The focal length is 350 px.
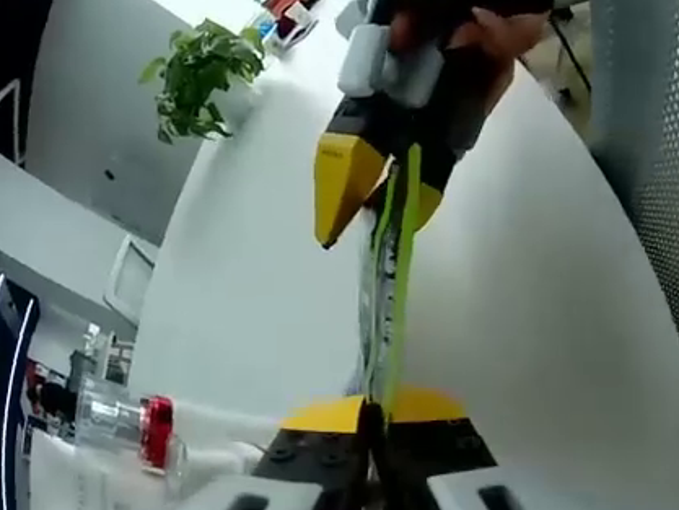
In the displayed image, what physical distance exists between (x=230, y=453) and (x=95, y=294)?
9.321ft

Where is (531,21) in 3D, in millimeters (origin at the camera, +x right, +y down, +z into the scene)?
(87, -107, 112)

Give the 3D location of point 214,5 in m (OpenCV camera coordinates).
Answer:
(-0.919, -1.689, 1.801)

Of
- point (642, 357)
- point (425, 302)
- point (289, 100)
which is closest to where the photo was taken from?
point (642, 357)

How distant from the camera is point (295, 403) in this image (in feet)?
0.85

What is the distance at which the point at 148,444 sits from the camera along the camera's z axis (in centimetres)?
12.6

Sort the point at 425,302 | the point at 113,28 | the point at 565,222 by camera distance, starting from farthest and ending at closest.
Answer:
the point at 113,28
the point at 425,302
the point at 565,222

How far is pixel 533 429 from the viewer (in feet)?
0.41

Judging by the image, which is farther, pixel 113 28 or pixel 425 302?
pixel 113 28

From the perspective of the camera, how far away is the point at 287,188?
0.44 meters

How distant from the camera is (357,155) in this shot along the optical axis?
134 mm

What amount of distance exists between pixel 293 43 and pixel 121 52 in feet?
6.67

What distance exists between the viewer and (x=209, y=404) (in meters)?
0.38

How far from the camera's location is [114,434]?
11.9 centimetres

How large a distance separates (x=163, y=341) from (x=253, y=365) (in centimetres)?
44.1

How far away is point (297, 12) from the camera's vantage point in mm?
996

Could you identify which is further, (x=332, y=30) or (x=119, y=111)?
(x=119, y=111)

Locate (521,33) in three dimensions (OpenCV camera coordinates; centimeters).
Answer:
(8.2, -10.1, 11.7)

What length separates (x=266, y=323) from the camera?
1.122ft

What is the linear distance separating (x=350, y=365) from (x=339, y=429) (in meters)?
0.15

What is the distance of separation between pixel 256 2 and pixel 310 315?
1576mm

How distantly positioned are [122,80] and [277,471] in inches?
119.06

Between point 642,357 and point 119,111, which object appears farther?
point 119,111
